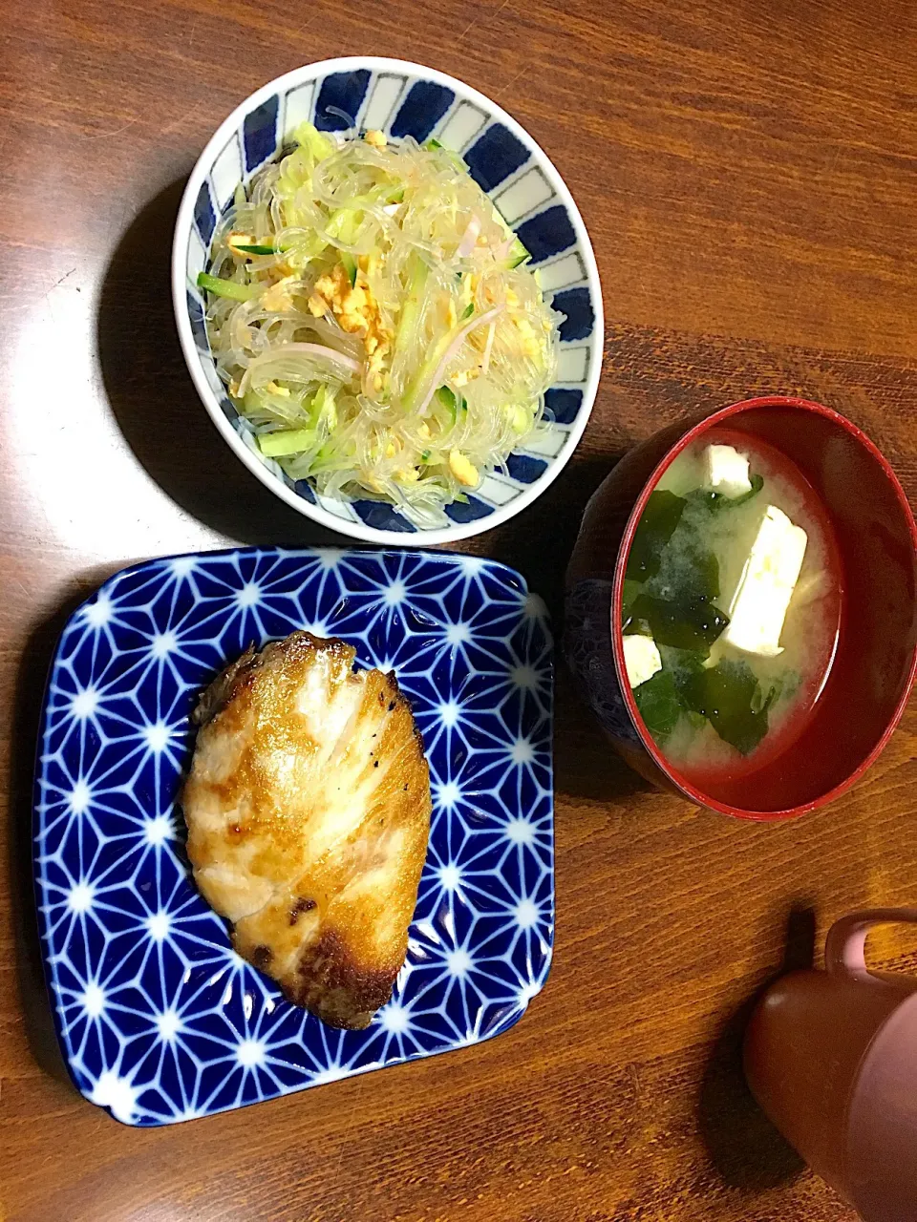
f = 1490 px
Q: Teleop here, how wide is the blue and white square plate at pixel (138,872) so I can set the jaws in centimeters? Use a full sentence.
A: The blue and white square plate at pixel (138,872) has a width of 17.1 cm.
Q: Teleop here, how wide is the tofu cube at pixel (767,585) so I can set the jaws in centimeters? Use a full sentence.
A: The width across the tofu cube at pixel (767,585) works out to 1.6 cm.
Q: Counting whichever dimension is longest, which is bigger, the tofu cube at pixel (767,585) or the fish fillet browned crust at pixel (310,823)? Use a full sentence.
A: For the tofu cube at pixel (767,585) versus the fish fillet browned crust at pixel (310,823), the larger object is the fish fillet browned crust.
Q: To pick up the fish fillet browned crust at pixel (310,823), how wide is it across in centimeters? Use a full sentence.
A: To grasp the fish fillet browned crust at pixel (310,823), the gripper must open about 6.9 cm.
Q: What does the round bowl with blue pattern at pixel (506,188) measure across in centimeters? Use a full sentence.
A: The round bowl with blue pattern at pixel (506,188) is approximately 13.8 cm in width.
